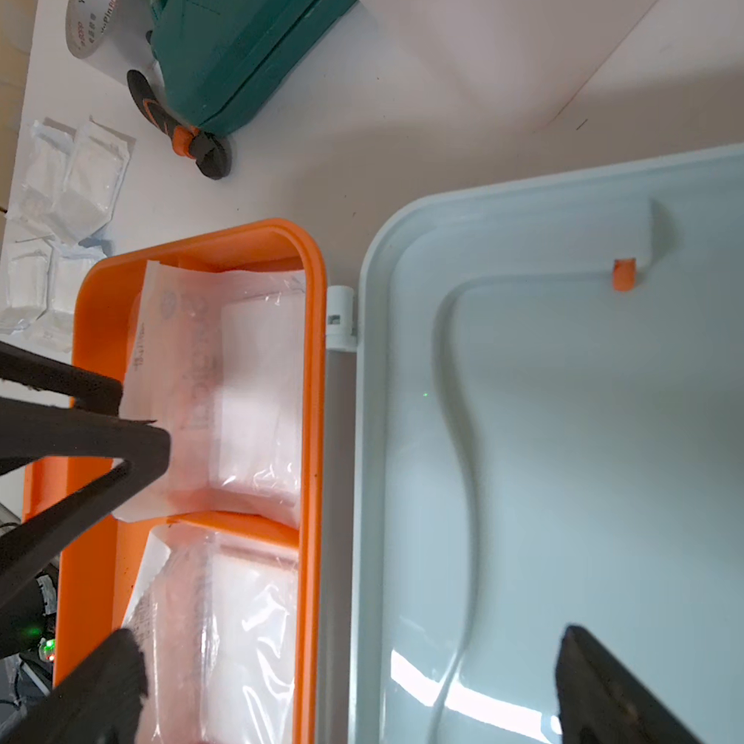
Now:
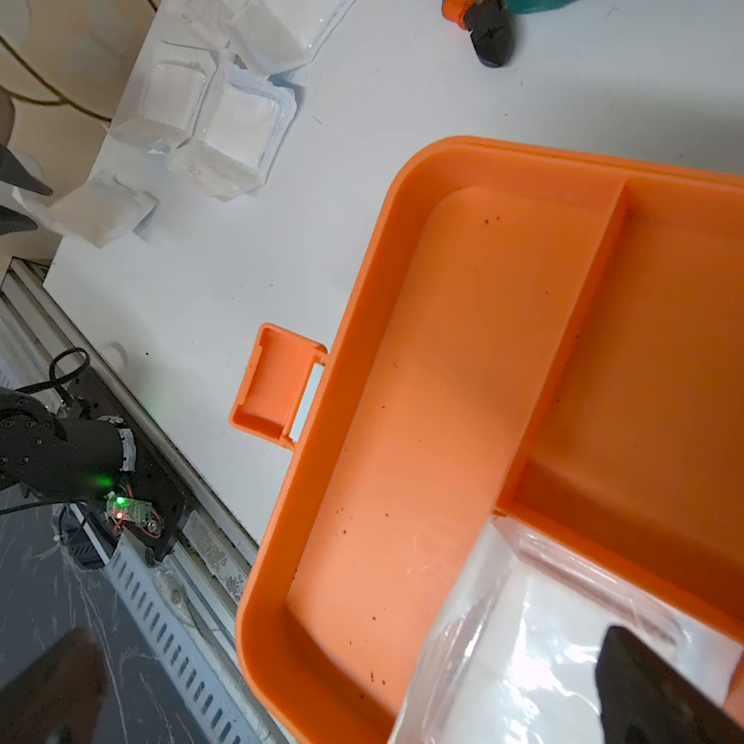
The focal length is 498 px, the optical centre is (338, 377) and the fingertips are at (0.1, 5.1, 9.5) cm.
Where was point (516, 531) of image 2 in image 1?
[205, 535]
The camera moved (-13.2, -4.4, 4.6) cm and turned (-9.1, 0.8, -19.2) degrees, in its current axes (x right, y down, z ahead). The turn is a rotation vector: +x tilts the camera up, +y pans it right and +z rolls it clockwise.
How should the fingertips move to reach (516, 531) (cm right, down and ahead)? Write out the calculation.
Match in image 1: (205, 535)
Lens distortion: small
Corrected for the turn = (205, 535) rotated by (9.1, -0.8, 19.2) degrees = (171, 402)
Disparity in x = 171 - 516 = -345 px
Pixels from centre = 171 - 338 = -167 px
Depth = (focal length * move right - pixels from centre * move ahead) / disparity = (498 * (-13.2) - (-167) * 4.6) / (-345) = (-6573.6 - (-768.2)) / (-345) = -5805.4 / (-345) = 16.8 cm
Right of the camera ~ 6.0 cm
Down from the camera ~ 4.9 cm
From the fingertips = (right, down, depth) - fingertips = (6.0, 4.9, 16.8) - (0.1, 5.1, 9.5) = (5.9, -0.2, 7.3) cm
Between the fingers? no
